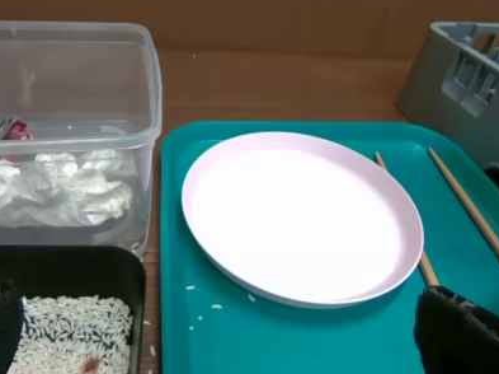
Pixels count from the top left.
Measured across, the plate comes to 18.1 centimeters.
The estimated depth of the plate from the camera is 33.3 centimeters.
